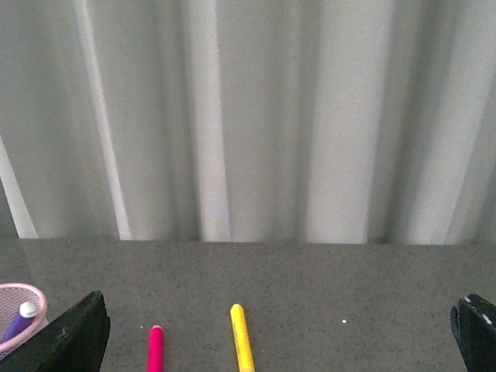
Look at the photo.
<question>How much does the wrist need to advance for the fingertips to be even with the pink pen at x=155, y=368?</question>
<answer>21.6 centimetres</answer>
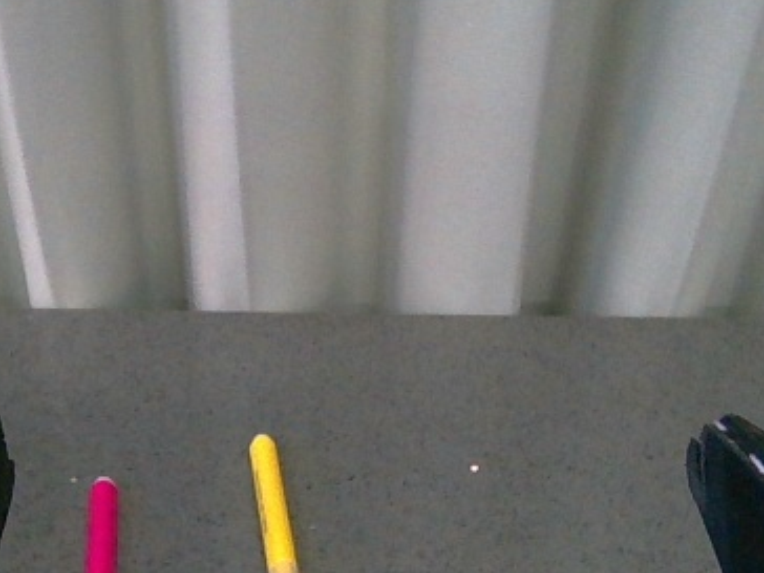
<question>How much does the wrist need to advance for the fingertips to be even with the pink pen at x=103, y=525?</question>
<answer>24.1 centimetres</answer>
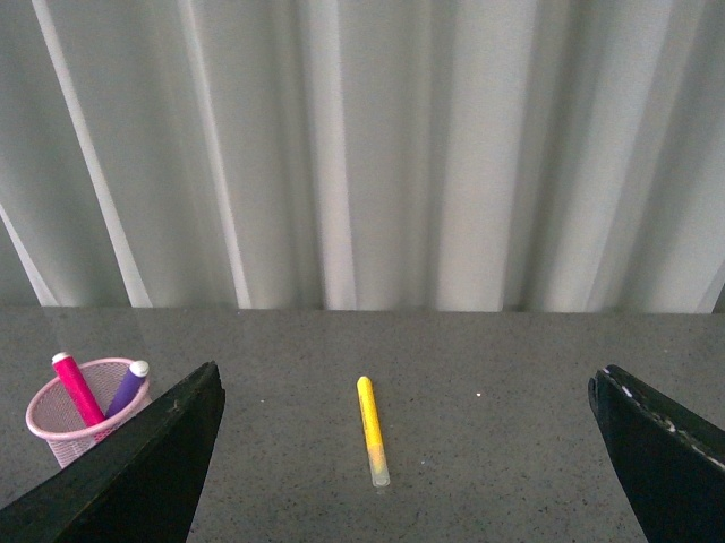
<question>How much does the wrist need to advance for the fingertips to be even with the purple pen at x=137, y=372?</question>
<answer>19.8 centimetres</answer>
